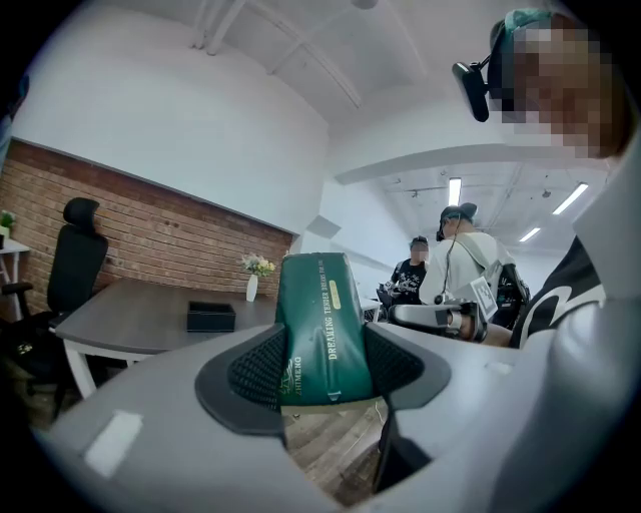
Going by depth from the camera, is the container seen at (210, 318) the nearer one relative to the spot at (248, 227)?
Yep
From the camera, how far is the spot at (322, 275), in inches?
4.4 in
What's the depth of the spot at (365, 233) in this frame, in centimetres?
253.7 cm
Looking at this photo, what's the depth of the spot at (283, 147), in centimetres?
126.5 cm
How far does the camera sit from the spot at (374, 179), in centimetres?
273.4 cm
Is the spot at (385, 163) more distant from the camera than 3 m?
Nope
